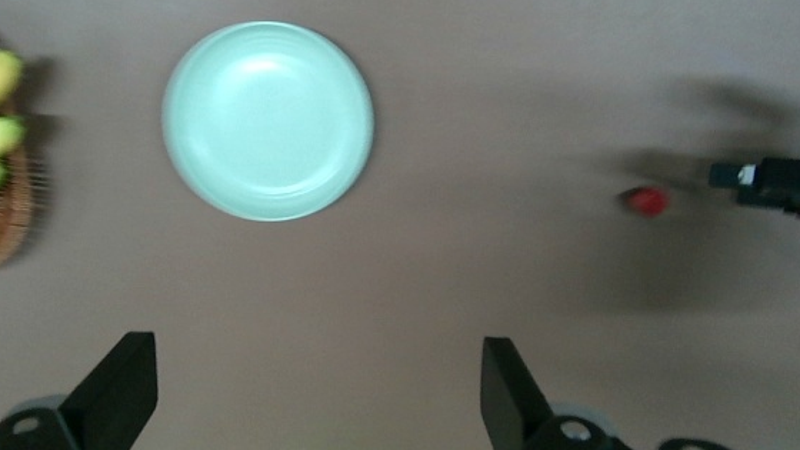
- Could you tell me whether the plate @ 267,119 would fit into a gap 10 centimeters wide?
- No.
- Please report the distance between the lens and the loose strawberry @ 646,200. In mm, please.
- About 574 millimeters.
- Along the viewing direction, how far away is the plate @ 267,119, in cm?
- About 55.9 centimeters.
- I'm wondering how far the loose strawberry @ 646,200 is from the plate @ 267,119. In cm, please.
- About 40.0 centimeters.
